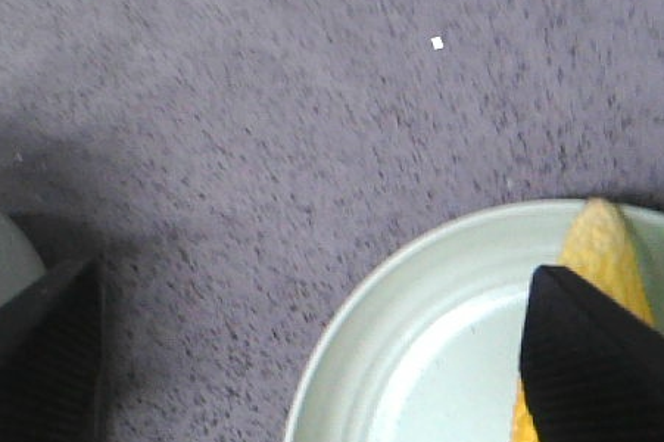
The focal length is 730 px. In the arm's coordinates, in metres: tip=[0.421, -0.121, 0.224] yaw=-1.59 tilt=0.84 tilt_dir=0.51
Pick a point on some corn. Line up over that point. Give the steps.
Corn: at (598, 252)
Going straight down, the gripper lands at: (540, 358)
Gap right in the image ≈ 0.028 m
Gap up in the image ≈ 0.029 m
Image right, in the arm's axes = (cos(yaw), sin(yaw)) = (cos(-1.59), sin(-1.59)) = (-0.019, -1.000)
Image up, in the arm's axes = (-sin(yaw), cos(yaw)) = (1.000, -0.019)
Move = gap right * image right + gap up * image up = 0.028 * (-0.019, -1.000) + 0.029 * (1.000, -0.019) = (0.028, -0.029) m
Target = tip + move = (0.421, -0.121) + (0.028, -0.029) = (0.449, -0.150) m
Length of the move = sqrt(0.028^2 + (-0.029)^2) = 0.040 m
Lined up before moving (within 0.02 m)? 0.040 >= 0.02, so no
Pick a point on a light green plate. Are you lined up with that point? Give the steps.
Light green plate: at (404, 400)
Going straight down, the gripper lands at: (540, 358)
Gap right in the image ≈ -0.048 m
Gap up in the image ≈ -0.014 m
Image right, in the arm's axes = (cos(yaw), sin(yaw)) = (cos(-1.59), sin(-1.59)) = (-0.019, -1.000)
Image up, in the arm's axes = (-sin(yaw), cos(yaw)) = (1.000, -0.019)
Move = gap right * image right + gap up * image up = -0.048 * (-0.019, -1.000) + (-0.014) * (1.000, -0.019) = (-0.013, 0.048) m
Target = tip + move = (0.421, -0.121) + (-0.013, 0.048) = (0.408, -0.073) m
Length of the move = sqrt((-0.013)^2 + 0.048^2) = 0.050 m
Lined up (within 0.02 m)? 0.050 >= 0.02, so no
